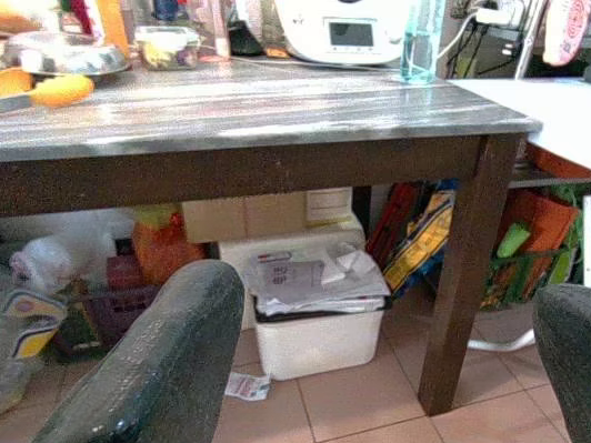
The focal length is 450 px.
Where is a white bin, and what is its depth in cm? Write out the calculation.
Location: (302, 346)
Edges: (259, 349), (376, 343)
Size in pixels = √((376 - 259)² + (349 - 343)²) = 117 px
Real size ≈ 28.6 cm
Depth = focal length × real size / size in pixels = 450 × 28.6 / 117 = 110.0 cm
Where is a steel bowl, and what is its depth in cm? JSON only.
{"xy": [42, 52], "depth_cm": 63.4}
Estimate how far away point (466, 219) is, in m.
0.754
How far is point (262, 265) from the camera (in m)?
1.072
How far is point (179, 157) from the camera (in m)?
0.520
